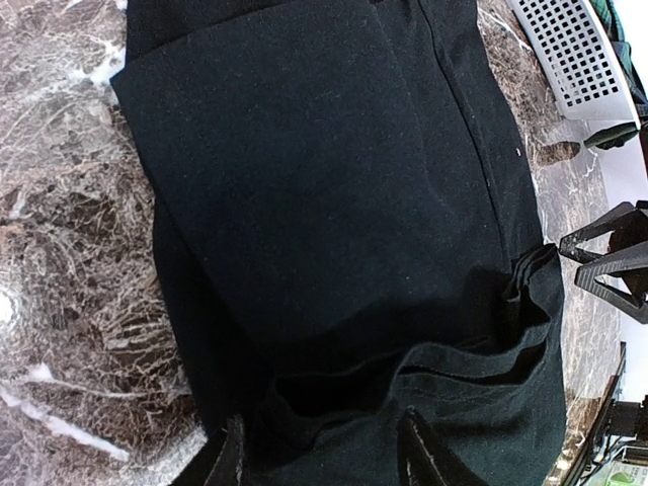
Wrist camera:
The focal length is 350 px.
Point (145,95) and point (516,184): how much farther off is the second one? (in cm)
Answer:
12.7 cm
Which one is closer up, point (587,322) or point (596,75)?
Answer:
point (596,75)
Judging from the image, how far is point (145,95) from point (516,184)? (in cm)
Answer:
24.1 cm
Range to point (399,237)? (in cm)
Answer:
14.6 cm
Which is farther from the spot the photo was taken from, point (20,145) or point (424,35)?
Answer:
point (424,35)
